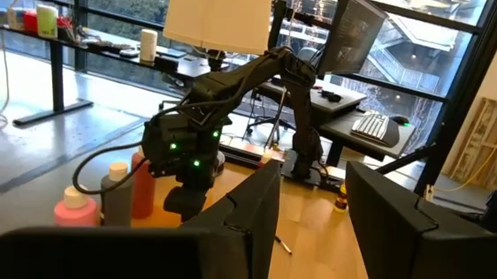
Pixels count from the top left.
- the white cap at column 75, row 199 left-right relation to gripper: left
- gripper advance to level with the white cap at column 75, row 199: 24.0cm
